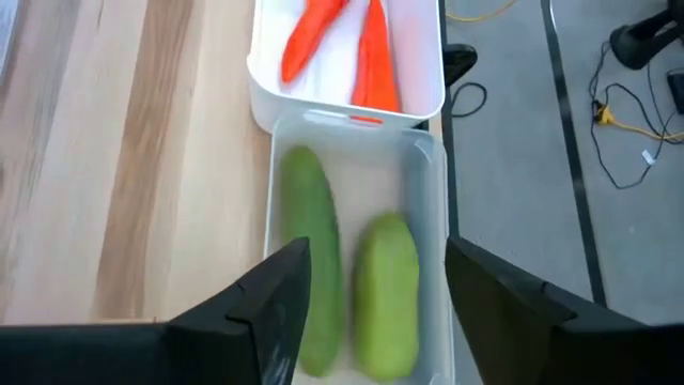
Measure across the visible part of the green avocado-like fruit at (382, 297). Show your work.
True span: about 4.6 cm
Endpoints: (354, 297), (417, 297)
Span in pixels = 417 - 354 = 63 px
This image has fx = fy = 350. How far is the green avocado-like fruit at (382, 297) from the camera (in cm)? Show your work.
Depth = focal length * true span / span in pixels = 350 * 4.6 / 63 = 25.6 cm
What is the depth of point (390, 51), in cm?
33.1
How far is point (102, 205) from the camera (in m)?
0.239
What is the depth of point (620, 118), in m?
1.739
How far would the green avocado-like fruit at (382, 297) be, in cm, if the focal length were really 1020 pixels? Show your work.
Depth = focal length * true span / span in pixels = 1020 * 4.6 / 63 = 74.5 cm
